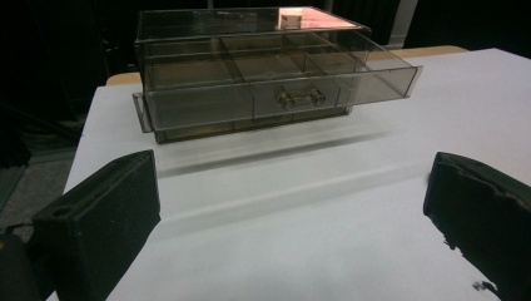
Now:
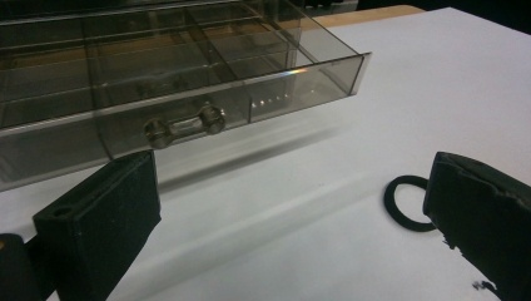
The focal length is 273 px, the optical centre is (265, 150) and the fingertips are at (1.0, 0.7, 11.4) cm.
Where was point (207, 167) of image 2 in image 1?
[290, 147]
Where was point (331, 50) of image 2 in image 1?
[390, 66]
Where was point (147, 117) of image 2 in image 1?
[279, 92]
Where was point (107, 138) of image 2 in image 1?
[255, 102]
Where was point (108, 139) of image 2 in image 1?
[255, 102]
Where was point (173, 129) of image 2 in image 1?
[295, 100]
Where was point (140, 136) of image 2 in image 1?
[273, 103]
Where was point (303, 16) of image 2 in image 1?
[370, 43]
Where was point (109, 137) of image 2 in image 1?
[256, 101]
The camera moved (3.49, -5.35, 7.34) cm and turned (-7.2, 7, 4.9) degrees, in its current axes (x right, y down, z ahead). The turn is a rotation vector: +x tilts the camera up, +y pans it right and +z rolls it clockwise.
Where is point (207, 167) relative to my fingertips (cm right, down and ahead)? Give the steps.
Same point in image 1: (290, 147)
Lens distortion: small
Corrected for the turn = (290, 147) rotated by (7.2, -7, -4.9) degrees = (255, 112)
Disparity in y = 112 - 167 = -55 px
Pixels from centre = 112 - 150 = -38 px
Depth = (focal length * move down - pixels from centre * move ahead) / disparity = (273 * (-5.35) - (-38) * 7.34) / (-55) = (-1460.55 - (-278.92)) / (-55) = -1181.63 / (-55) = 21.5 cm
Right of the camera = (x - centre x) * depth / focal length = (207 - 265) * 21.5 / 273 = -4.6 cm
Down from the camera = (y - centre y) * depth / focal length = (167 - 150) * 21.5 / 273 = 1.3 cm
Offset = (right, down, depth) - fingertips = (-4.6, 1.3, 21.5) - (1.0, 0.7, 11.4) = (-5.6, 0.6, 10.1) cm
Between the fingers? no
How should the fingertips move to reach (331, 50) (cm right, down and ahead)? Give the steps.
Same point in image 1: (390, 66)
Lens distortion: small
Corrected for the turn = (390, 66) rotated by (7.2, -7, -4.9) degrees = (348, 22)
Disparity in y = 22 - 50 = -28 px
Pixels from centre = 22 - 150 = -128 px
Depth = (focal length * move down - pixels from centre * move ahead) / disparity = (273 * (-5.35) - (-128) * 7.34) / (-28) = (-1460.55 - (-939.52)) / (-28) = -521.03 / (-28) = 18.6 cm
Right of the camera = (x - centre x) * depth / focal length = (331 - 265) * 18.6 / 273 = 4.5 cm
Down from the camera = (y - centre y) * depth / focal length = (50 - 150) * 18.6 / 273 = -6.8 cm
Offset = (right, down, depth) - fingertips = (4.5, -6.8, 18.6) - (1.0, 0.7, 11.4) = (3.5, -7.5, 7.2) cm
Between the fingers? no
